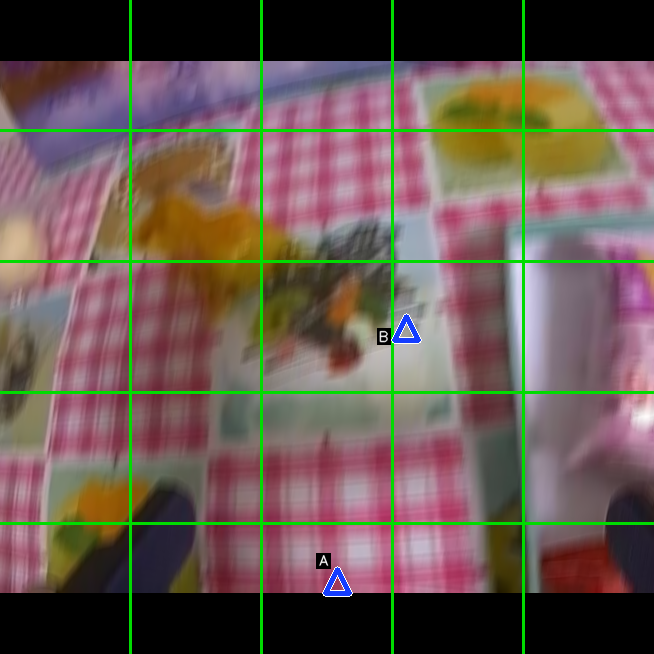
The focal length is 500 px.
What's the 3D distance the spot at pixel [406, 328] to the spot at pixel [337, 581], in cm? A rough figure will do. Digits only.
12
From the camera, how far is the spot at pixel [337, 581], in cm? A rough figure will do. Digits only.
19
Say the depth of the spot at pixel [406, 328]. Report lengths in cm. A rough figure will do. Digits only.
24
